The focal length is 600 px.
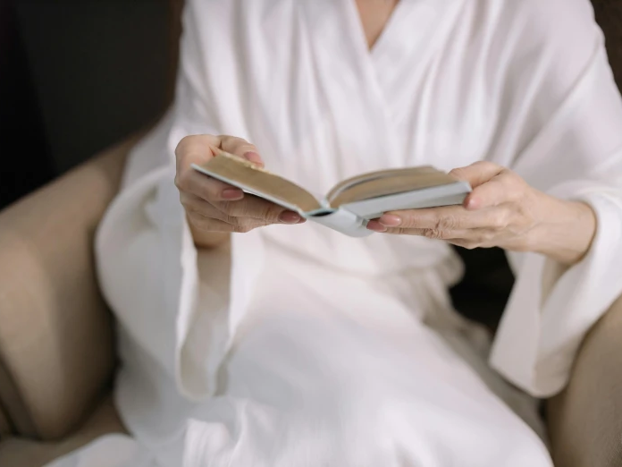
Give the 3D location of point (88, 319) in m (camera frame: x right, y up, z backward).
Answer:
(-0.33, -0.13, -0.90)

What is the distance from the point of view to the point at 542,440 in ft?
2.70

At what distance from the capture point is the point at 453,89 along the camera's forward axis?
0.88 meters

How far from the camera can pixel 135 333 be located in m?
0.88

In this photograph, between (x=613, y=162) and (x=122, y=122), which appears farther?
(x=122, y=122)

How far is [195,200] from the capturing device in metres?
0.64

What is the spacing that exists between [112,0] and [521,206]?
1.18 meters

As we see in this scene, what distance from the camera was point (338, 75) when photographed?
0.86m

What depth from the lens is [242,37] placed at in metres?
0.89

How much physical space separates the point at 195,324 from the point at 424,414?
1.07 feet

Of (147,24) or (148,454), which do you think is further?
(147,24)

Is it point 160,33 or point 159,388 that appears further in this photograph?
point 160,33

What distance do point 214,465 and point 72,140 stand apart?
3.91ft

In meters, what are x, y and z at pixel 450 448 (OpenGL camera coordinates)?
(0.16, -0.25, -0.69)

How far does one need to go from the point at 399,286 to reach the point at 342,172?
206mm

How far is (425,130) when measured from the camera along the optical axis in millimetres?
873

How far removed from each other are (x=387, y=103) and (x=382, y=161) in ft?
0.28

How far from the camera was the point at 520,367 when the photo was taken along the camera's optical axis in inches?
34.0

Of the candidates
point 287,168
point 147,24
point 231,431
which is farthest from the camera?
point 147,24

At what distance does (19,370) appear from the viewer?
0.80 meters

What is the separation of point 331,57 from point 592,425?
587 millimetres

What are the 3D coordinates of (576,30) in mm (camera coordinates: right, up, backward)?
(377, 287, -855)

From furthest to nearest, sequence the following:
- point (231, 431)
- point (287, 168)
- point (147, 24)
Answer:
1. point (147, 24)
2. point (287, 168)
3. point (231, 431)
